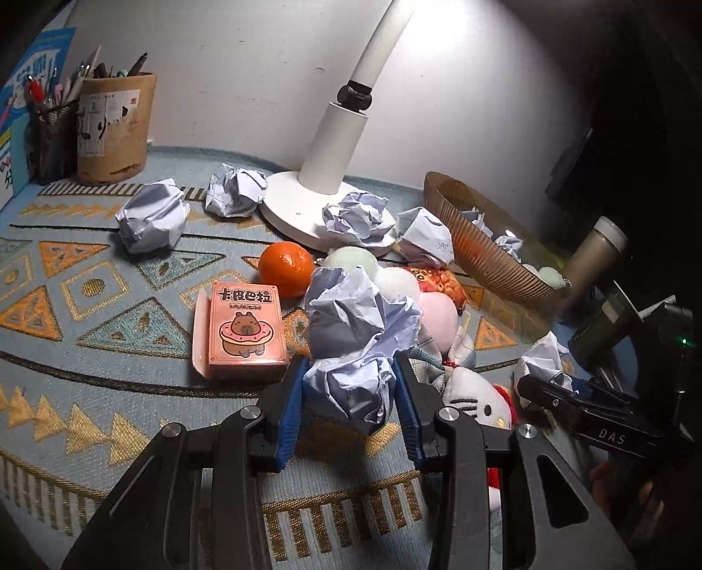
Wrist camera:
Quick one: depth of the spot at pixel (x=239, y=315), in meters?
0.135 m.
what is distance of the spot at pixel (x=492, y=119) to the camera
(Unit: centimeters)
33.3 cm.
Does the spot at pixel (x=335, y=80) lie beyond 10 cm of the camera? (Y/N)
Y.
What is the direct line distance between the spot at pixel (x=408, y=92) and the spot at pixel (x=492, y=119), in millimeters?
166 mm.
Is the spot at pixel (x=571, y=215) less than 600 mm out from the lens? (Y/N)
Y.
